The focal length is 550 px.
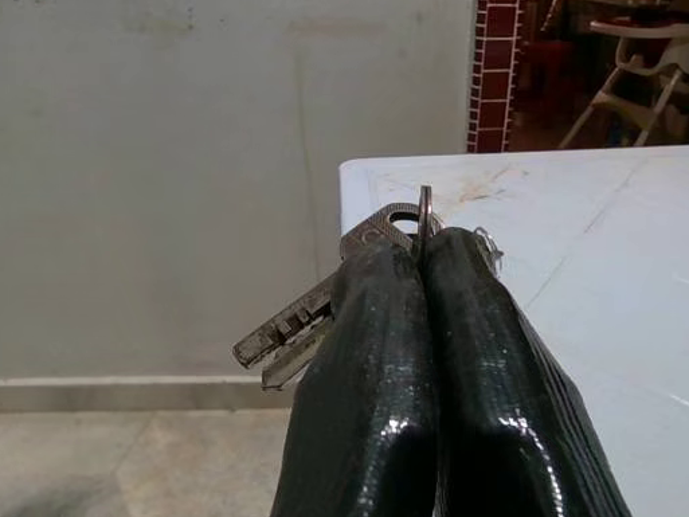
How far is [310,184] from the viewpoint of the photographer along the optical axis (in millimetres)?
994

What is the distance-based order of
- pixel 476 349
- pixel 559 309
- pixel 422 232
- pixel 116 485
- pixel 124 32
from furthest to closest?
pixel 116 485, pixel 124 32, pixel 559 309, pixel 422 232, pixel 476 349

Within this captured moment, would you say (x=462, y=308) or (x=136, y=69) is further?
(x=136, y=69)

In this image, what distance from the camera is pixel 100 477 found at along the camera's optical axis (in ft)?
3.633

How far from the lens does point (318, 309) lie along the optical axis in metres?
0.108

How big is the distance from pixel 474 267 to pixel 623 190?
1.540ft

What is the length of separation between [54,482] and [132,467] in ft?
0.471

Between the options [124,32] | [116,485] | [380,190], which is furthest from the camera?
[116,485]

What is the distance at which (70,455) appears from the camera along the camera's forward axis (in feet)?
3.797

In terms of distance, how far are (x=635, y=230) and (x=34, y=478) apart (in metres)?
1.176

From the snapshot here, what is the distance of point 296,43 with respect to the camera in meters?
0.888

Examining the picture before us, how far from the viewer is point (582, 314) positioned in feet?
1.053

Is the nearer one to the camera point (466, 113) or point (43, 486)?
point (466, 113)

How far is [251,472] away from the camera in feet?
3.590

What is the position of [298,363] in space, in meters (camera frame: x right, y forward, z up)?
(-0.009, 0.106, -0.020)

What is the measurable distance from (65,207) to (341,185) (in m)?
0.740

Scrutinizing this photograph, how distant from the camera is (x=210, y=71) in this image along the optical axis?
913 millimetres

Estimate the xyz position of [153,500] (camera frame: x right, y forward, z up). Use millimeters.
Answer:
(-355, 1056, -449)

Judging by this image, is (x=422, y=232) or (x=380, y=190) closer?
(x=422, y=232)

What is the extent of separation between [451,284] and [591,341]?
0.256 meters

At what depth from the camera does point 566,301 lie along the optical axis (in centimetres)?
33.4

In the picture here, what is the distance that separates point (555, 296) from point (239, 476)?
913 mm

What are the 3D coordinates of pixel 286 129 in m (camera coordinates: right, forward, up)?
(-0.101, 0.949, 0.226)
